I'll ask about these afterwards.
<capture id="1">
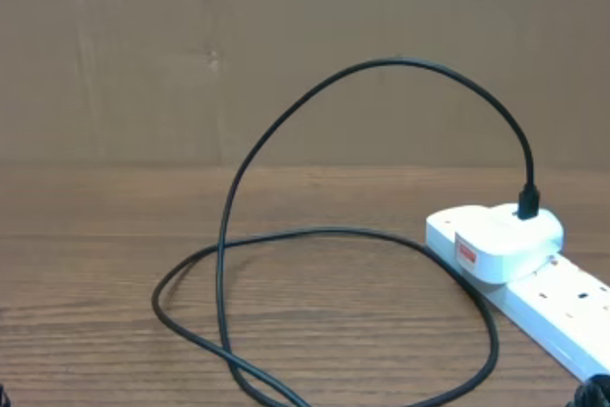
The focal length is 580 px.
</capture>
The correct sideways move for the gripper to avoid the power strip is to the left.
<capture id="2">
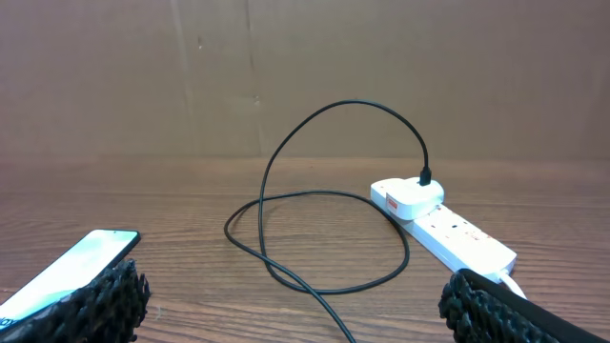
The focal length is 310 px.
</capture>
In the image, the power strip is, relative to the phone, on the right.
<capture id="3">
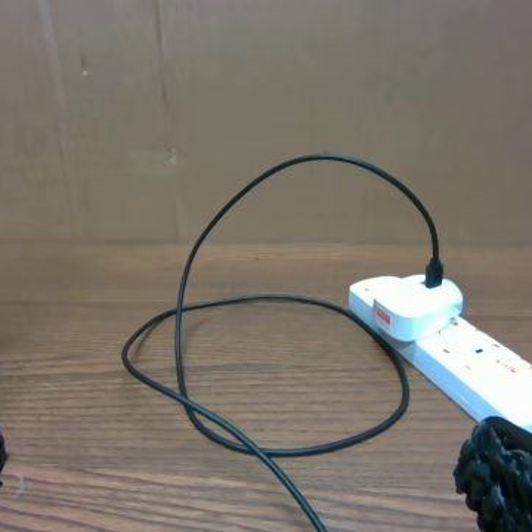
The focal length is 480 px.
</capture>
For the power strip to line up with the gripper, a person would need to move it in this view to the left.
